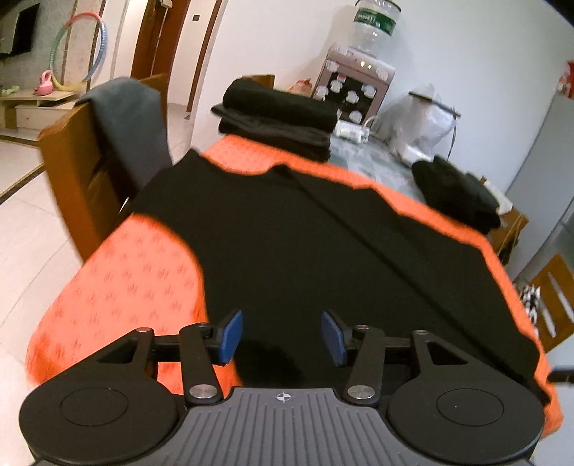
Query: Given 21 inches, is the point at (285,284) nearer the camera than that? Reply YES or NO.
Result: YES
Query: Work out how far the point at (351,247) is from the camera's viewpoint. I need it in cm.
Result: 37.0 centimetres
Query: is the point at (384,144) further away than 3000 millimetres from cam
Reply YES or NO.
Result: NO
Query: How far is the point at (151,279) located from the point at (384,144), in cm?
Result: 120.5 centimetres
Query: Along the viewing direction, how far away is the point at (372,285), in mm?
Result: 320 millimetres
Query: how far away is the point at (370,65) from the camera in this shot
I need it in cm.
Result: 83.1 centimetres
